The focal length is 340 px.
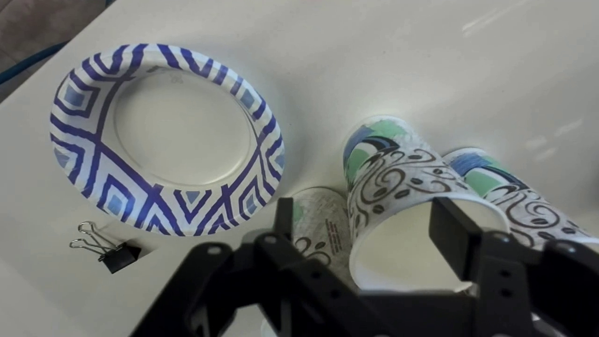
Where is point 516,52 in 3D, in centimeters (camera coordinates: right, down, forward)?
(15.2, -8.4, 24.4)

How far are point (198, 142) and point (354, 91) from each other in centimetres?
12.5

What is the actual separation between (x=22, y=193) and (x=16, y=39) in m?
1.023

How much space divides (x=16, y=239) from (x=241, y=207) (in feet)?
0.733

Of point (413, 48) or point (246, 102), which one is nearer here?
point (246, 102)

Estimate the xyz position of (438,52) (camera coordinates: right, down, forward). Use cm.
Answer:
(9.5, -8.3, 24.0)

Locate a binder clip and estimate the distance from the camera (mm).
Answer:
[122, 258], 319 mm

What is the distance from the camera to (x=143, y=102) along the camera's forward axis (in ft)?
0.796

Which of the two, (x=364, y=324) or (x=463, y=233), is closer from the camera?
(x=364, y=324)

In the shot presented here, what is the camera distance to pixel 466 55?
0.242 metres

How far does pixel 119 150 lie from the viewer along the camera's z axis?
261mm

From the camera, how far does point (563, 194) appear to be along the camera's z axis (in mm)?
334

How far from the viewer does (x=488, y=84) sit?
0.842 feet

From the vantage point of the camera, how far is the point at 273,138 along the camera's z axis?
0.745ft

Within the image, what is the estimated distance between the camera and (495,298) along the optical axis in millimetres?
84

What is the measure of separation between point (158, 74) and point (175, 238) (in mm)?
163

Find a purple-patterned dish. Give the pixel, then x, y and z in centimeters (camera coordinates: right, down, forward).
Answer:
[96,154], at (-14.6, -1.2, 24.4)

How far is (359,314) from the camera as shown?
0.253 ft

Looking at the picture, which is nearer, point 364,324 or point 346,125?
point 364,324
